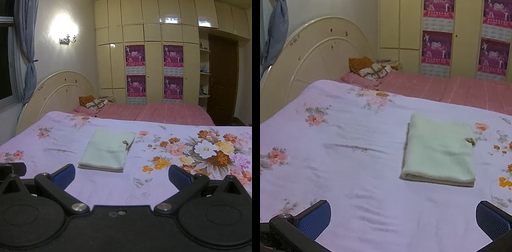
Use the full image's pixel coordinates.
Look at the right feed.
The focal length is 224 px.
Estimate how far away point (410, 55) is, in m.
2.764
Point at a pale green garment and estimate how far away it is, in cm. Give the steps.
Location: (439, 152)
Edges: (405, 145), (473, 155)
Apparent size = √((473 - 405)² + (155 - 145)²) = 69 px
Actual size ≈ 18.9 cm
Distance from the camera = focal length × actual size / apparent size = 224 × 18.9 / 69 = 61.4 cm
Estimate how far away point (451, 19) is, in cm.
239.3
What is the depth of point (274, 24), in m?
1.023
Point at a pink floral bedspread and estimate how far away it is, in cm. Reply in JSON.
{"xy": [344, 175], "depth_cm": 54.4}
